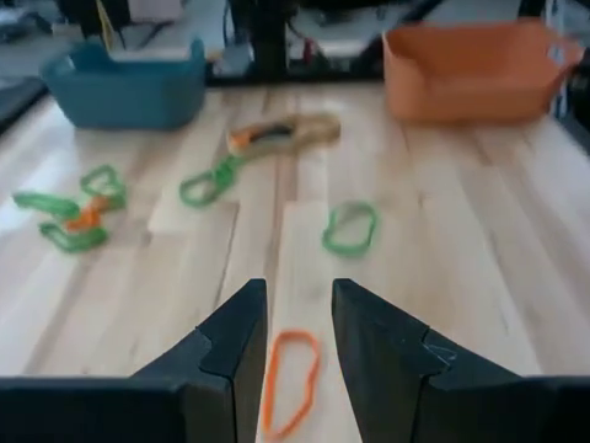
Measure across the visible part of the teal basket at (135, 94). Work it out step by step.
Physical size ≈ 19.7 cm
Edges: (48, 88), (204, 84)
Size in the image = √((204 - 48)² + (88 - 84)²) = 156 px
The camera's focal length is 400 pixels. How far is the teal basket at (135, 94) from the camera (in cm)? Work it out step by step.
Depth = focal length × physical size / size in the image = 400 × 19.7 / 156 = 50.5 cm
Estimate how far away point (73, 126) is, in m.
0.557
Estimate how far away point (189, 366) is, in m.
0.061
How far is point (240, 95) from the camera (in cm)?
59.1
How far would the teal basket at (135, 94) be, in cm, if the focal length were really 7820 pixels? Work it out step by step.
Depth = focal length × physical size / size in the image = 7820 × 19.7 / 156 = 987.5 cm
